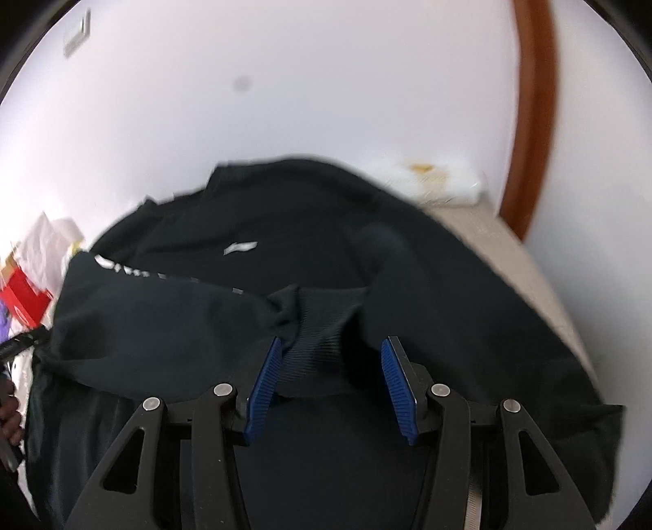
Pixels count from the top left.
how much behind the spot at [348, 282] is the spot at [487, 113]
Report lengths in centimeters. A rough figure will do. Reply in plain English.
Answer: Around 6 centimetres, I think.
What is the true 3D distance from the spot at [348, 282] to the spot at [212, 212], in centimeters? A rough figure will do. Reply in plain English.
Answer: Best guess: 24 centimetres.
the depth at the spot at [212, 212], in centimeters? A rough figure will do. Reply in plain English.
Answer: It's roughly 33 centimetres from the lens.
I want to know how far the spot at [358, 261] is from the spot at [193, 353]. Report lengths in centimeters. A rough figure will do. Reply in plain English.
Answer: Close to 18 centimetres.
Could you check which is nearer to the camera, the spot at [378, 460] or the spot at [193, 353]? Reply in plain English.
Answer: The spot at [378, 460] is closer.
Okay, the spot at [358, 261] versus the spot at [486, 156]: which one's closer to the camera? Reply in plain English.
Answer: The spot at [358, 261].
